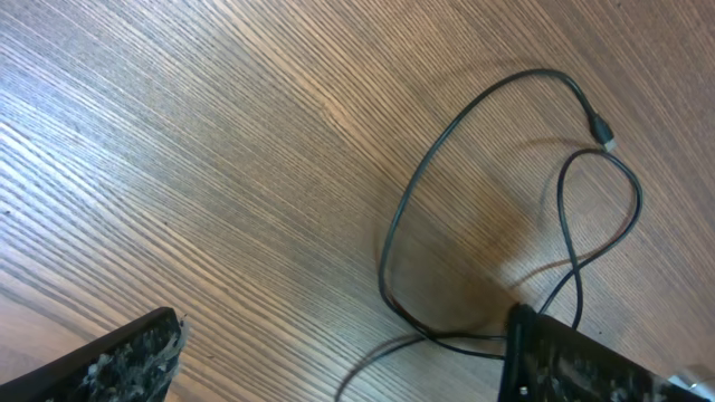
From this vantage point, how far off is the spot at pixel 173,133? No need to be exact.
About 22 cm

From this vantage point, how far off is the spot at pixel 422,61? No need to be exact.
About 22 cm

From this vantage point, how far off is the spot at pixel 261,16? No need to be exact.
About 20 cm

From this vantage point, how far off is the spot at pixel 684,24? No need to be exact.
About 23 cm

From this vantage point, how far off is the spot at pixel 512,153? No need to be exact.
About 25 cm

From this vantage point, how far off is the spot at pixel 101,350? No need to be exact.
About 7 cm

